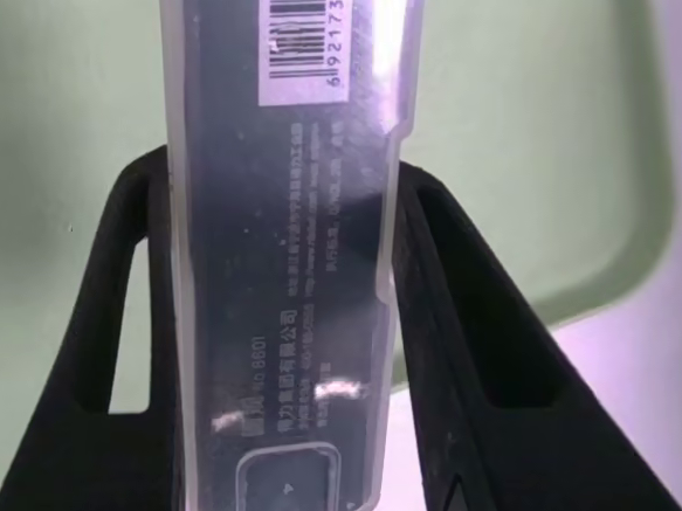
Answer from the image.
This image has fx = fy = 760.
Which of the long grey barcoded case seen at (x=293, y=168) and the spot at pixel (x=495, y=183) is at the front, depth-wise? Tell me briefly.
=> Closer: the long grey barcoded case seen at (x=293, y=168)
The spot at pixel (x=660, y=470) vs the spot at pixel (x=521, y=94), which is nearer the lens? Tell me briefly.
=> the spot at pixel (x=521, y=94)
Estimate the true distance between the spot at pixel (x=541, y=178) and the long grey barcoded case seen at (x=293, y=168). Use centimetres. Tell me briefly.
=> roughly 16.3 cm
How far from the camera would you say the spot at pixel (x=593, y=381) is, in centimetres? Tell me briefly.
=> Looks like 30.5 cm.
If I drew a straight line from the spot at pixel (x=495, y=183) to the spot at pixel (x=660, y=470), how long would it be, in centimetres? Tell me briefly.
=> Around 14.5 cm.
